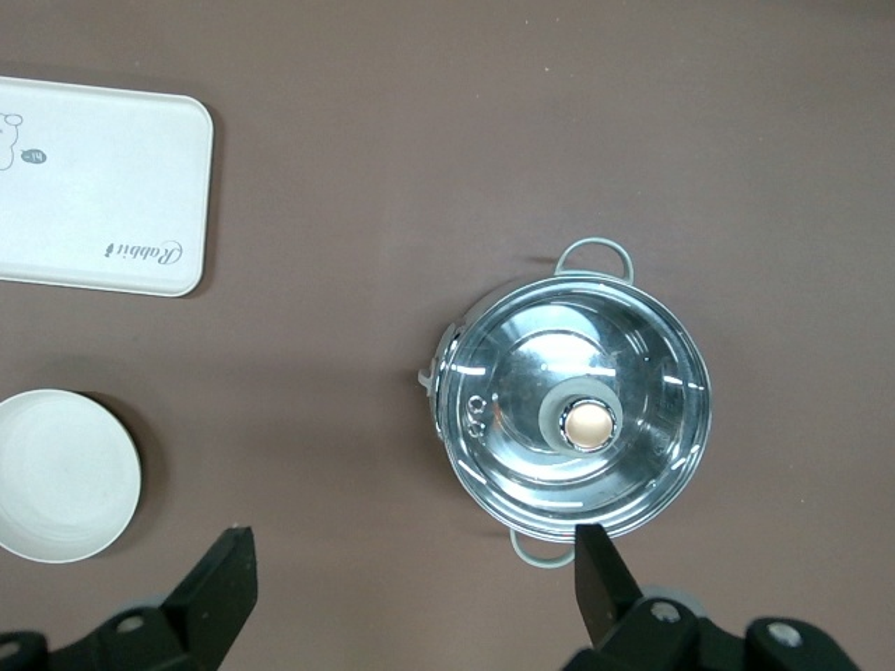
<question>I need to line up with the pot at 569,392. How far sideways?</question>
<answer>right by 11.0 centimeters</answer>
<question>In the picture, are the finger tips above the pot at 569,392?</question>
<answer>no</answer>
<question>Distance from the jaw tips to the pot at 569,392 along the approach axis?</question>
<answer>27.6 centimeters</answer>
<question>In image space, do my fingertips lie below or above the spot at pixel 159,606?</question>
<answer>above</answer>
